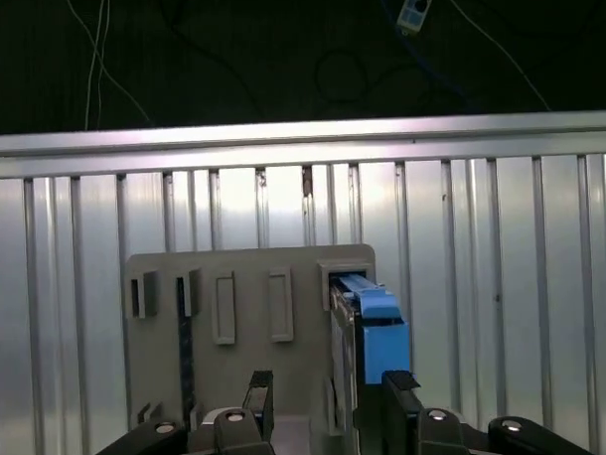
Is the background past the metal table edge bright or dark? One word Dark
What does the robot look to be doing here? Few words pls Inserting or removing a slotted module
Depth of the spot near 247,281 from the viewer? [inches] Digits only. 12.8
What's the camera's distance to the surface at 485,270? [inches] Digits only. 13.2
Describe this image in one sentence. A black gripper is next to a grey slotted panel with a blue-ended part in its right side, all on a ribbed silver metal surface with some cables in the dark area beyond.
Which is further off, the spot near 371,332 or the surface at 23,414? surface at 23,414
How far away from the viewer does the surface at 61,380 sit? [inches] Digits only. 13.0
